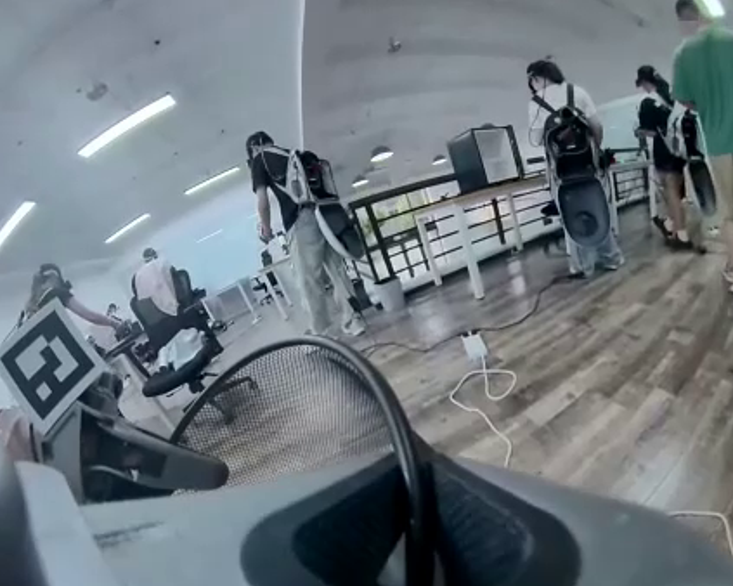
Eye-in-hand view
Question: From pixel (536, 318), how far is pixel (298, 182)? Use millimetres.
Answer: 1707mm.

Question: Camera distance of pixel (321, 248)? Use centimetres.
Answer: 190.7cm.

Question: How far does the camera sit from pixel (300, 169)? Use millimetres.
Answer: 1666mm.

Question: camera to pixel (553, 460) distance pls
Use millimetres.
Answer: 550mm.

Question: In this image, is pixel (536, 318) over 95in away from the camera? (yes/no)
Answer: No.

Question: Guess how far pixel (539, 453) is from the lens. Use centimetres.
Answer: 59.5cm.

